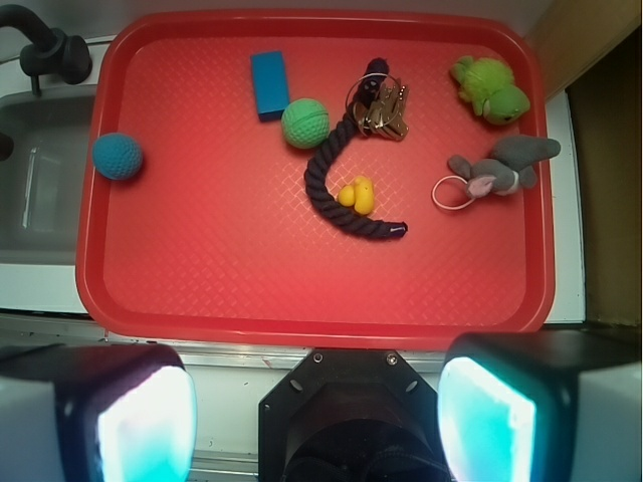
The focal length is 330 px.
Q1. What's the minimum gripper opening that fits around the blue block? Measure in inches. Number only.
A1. 1.2

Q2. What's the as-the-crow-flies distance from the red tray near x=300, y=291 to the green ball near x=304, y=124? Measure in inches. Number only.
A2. 5.6

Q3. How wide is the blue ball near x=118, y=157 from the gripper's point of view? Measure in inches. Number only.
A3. 1.6

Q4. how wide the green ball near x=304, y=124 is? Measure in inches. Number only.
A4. 1.6

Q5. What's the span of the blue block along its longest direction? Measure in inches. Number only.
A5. 2.5

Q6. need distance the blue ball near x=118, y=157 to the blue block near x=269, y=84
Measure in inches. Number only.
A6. 5.8

